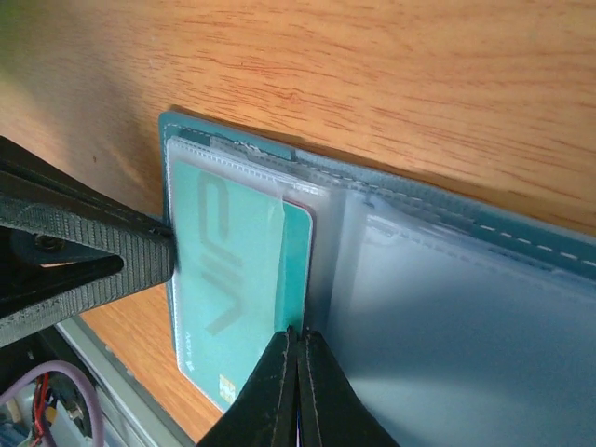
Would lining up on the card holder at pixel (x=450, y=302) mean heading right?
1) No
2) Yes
2
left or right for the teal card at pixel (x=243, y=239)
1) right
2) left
2
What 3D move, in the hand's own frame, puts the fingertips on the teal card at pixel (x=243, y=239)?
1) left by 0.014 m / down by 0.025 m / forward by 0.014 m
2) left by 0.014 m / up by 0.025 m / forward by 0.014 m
2
